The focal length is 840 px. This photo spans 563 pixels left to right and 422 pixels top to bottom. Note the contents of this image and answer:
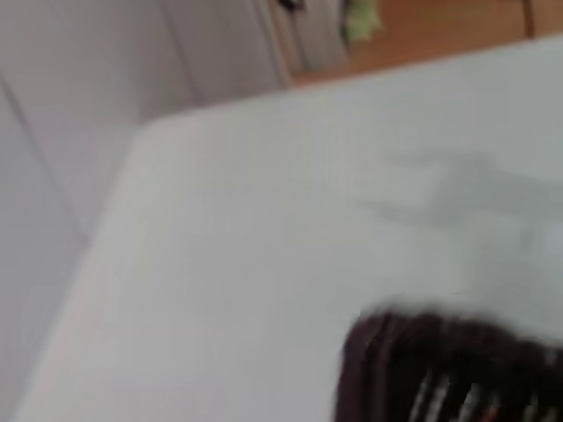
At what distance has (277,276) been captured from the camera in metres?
0.733

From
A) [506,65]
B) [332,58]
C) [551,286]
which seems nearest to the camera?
[551,286]

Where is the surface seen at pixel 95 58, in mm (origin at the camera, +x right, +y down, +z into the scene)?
(-213, -174, 959)

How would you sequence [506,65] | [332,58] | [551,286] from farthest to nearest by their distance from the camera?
[332,58] > [506,65] > [551,286]

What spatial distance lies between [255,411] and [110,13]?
1.960 feet

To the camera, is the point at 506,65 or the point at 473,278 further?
the point at 506,65

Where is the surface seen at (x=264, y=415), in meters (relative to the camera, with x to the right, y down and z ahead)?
(-0.012, 0.146, 0.611)

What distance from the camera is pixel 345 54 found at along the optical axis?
2499 millimetres

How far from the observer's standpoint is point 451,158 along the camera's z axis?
2.652 feet

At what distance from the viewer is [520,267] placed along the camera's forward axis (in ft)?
2.185

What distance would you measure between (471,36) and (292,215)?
5.642 ft

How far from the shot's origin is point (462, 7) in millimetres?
2507

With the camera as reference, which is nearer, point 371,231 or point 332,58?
point 371,231

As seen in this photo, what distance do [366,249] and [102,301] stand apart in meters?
0.246

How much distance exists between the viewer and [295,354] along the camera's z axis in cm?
65.0

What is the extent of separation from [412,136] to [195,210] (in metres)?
0.232

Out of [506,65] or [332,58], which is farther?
[332,58]

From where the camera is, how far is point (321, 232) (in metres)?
0.768

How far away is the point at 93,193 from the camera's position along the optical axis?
888 mm

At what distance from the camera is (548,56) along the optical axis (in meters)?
0.910

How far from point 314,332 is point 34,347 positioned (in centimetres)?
24.2

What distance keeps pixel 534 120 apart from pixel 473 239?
180 mm

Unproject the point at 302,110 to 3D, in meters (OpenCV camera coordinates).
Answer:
(0.024, -0.116, 0.966)
